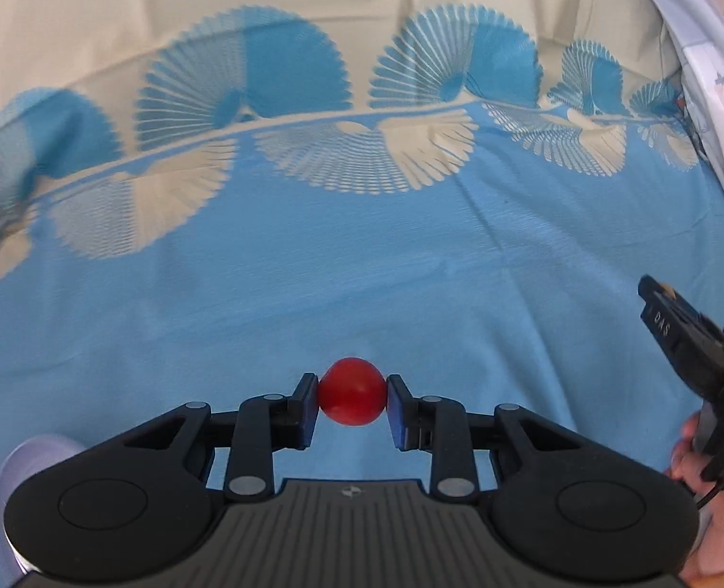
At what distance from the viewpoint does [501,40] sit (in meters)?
0.365

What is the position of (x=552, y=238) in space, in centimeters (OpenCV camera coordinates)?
(19.5, -5.7, 32.2)

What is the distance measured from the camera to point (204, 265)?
0.302m

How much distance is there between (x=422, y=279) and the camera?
29.8cm

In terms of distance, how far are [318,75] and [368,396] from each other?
0.395 m

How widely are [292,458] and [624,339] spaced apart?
309mm

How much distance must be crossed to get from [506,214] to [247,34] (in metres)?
0.352

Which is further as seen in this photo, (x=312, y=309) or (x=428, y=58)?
(x=428, y=58)

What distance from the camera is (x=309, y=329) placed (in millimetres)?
274

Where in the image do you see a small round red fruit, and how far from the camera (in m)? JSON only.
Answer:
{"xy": [351, 391], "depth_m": 0.129}

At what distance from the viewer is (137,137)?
343 mm

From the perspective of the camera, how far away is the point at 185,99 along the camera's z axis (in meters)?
0.336

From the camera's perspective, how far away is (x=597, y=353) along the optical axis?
0.857 feet

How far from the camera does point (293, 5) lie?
299 millimetres

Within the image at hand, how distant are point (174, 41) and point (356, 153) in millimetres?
258

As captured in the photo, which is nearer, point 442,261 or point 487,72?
point 442,261

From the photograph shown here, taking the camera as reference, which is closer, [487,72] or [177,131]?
[177,131]

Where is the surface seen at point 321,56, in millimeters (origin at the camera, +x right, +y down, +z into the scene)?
(-47, -286, 356)

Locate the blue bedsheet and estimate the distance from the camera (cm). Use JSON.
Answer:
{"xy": [364, 283], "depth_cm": 29.5}
